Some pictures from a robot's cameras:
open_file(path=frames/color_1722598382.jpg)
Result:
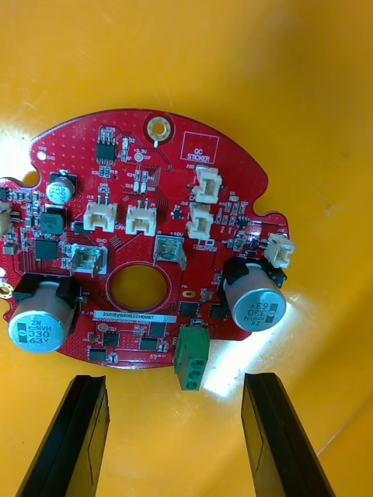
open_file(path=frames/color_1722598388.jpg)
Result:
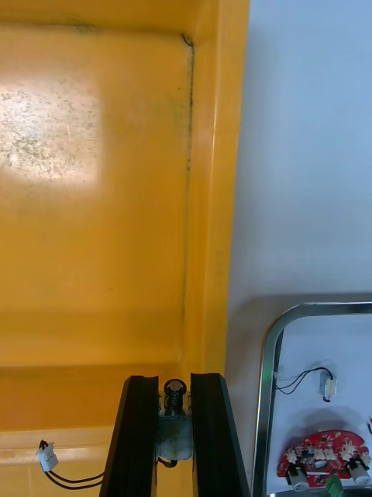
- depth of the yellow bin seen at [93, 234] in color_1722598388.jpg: 246 mm
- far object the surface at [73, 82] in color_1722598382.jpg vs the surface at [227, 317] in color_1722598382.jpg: The surface at [227, 317] in color_1722598382.jpg
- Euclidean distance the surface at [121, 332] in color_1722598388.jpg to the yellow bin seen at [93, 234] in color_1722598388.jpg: 89 mm
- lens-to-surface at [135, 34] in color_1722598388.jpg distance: 216 mm
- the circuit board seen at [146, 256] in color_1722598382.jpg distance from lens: 96 mm
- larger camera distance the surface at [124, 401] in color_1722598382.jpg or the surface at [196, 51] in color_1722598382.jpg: The surface at [124, 401] in color_1722598382.jpg
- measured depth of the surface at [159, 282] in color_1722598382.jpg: 102 mm
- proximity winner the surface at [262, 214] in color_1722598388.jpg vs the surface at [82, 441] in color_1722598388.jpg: The surface at [82, 441] in color_1722598388.jpg
